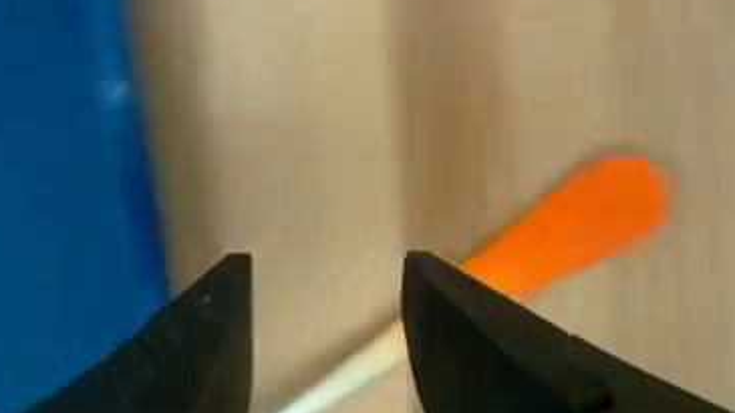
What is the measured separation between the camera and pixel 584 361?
0.072 m

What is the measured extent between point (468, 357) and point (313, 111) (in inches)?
3.30

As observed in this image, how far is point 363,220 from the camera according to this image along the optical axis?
157mm

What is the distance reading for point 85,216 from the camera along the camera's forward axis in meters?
0.153

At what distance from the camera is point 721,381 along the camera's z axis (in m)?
0.170

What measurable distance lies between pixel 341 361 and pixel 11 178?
0.308 ft

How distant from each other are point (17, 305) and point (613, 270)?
0.147 metres

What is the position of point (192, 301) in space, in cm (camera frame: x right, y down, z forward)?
(-2.3, 1.2, 8.4)

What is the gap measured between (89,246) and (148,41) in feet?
0.174

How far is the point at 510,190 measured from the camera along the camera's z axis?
0.157 m

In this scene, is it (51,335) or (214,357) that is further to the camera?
(51,335)

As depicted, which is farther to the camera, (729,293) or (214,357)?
(729,293)

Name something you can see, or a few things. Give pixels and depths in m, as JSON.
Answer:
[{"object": "fork", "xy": [564, 228], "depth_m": 0.160}]

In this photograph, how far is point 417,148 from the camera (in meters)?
0.154

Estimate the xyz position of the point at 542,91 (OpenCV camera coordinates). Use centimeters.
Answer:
(3.9, -2.6, 15.3)

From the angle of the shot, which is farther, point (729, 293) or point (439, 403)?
point (729, 293)

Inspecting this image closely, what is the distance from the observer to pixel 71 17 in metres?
0.142

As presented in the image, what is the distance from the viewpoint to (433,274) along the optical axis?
0.098 m
